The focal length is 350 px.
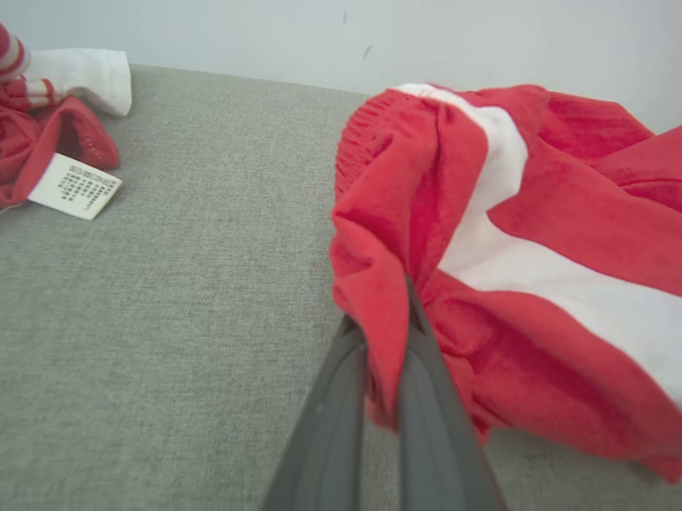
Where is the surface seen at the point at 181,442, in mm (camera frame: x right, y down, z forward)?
(-49, 58, 107)

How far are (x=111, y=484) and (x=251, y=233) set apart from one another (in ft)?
0.341

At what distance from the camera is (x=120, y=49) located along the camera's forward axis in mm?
415

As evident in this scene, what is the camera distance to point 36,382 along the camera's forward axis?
11.4 cm

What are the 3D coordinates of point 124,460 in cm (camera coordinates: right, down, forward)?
(-6.4, 6.1, 10.3)

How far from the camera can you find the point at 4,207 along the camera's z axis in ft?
0.510

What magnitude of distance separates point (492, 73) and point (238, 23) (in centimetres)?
31.6

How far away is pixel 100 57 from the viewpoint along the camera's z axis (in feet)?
0.797

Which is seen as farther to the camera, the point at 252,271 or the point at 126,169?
the point at 126,169

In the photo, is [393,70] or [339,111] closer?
[339,111]

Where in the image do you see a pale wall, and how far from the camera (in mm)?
[564, 42], 407 mm

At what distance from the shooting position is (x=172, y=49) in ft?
1.367

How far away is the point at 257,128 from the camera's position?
0.232 m

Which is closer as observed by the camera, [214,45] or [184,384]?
[184,384]

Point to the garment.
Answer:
(564,256)

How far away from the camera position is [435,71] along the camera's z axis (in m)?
0.434

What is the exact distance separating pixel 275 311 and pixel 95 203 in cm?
9.9

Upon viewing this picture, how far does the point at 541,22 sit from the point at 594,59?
0.098 meters

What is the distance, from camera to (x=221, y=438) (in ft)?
0.357
